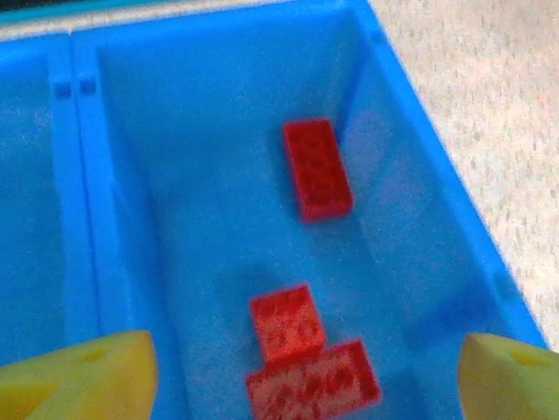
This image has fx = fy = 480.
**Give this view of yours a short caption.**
Red toy bricks in a blue bin

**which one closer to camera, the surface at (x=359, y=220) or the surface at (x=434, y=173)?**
I'd say the surface at (x=434, y=173).

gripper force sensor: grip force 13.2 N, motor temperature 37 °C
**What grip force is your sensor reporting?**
13.2 N

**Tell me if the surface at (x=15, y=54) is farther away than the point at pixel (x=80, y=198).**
yes

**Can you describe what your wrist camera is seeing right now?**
I see a blue plastic bin with a few red toy bricks inside it, a speckled pale surface to the right, and yellowish gripper fingertips at the bottom corners.

